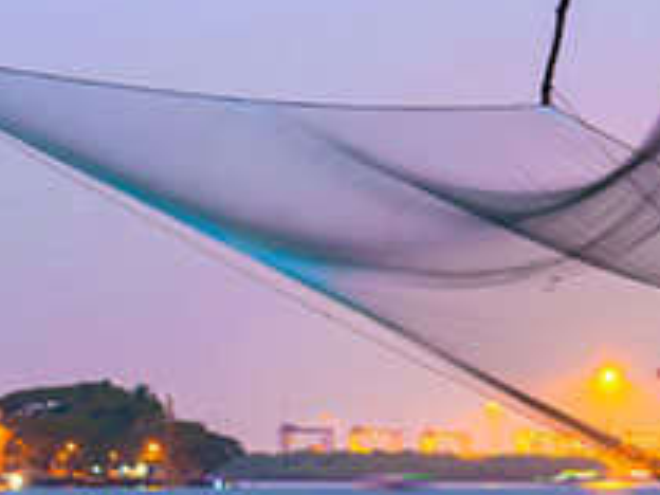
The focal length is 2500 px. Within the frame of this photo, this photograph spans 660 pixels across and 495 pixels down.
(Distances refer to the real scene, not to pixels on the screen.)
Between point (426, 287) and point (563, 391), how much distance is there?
2.37 feet

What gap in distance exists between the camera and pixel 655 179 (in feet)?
31.7

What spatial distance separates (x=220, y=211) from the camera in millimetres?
9628

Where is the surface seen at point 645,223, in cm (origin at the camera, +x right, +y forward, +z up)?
(125, 983, 9)

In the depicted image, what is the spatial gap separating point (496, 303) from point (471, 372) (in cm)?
30

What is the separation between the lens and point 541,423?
10508 mm

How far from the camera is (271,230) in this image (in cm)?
970

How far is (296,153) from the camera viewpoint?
9.42m

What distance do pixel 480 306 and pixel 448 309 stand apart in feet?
0.42

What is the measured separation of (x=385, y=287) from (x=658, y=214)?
1106mm

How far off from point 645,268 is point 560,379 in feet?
1.87

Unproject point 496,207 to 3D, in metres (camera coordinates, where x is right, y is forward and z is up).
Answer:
(0.65, 9.67, 0.15)

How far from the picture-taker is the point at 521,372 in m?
10.1

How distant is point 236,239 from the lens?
980cm

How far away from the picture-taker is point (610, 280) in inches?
402

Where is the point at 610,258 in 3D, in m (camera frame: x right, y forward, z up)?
(1.13, 10.05, -0.05)

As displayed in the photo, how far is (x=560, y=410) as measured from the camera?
9991 millimetres

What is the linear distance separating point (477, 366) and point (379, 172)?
3.33ft
